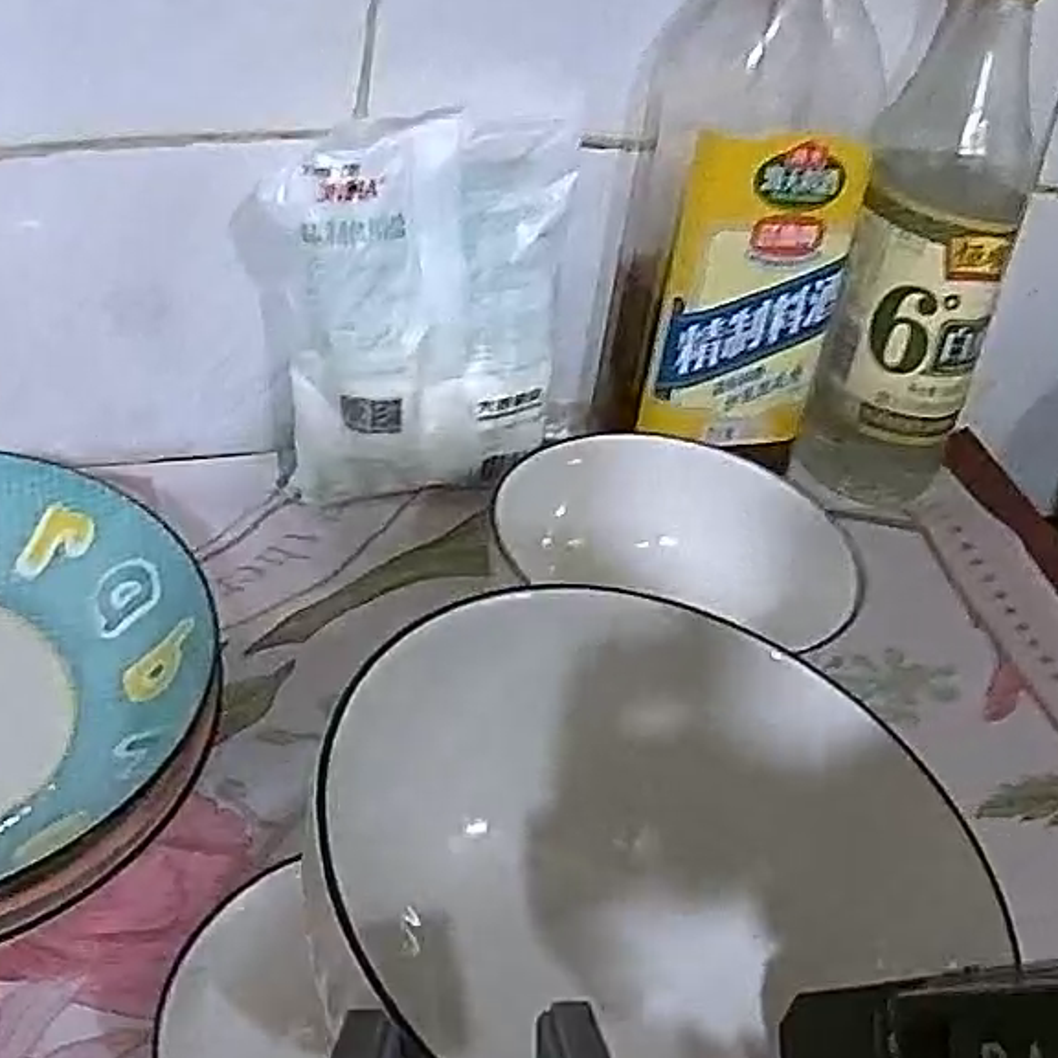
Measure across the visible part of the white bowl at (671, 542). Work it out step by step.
Actual size: about 12.2 cm
Edges: (501, 485), (866, 578)
Apparent size = sqrt((866 - 501)^2 + (578 - 485)^2) = 377 px
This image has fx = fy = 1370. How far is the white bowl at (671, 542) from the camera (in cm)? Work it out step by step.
Distance = focal length * actual size / apparent size = 1370 * 12.2 / 377 = 44.3 cm
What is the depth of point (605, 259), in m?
0.518
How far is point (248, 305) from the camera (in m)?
0.498
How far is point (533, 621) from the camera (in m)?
0.227
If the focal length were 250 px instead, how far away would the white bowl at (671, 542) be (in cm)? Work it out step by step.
Distance = focal length * actual size / apparent size = 250 * 12.2 / 377 = 8.1 cm
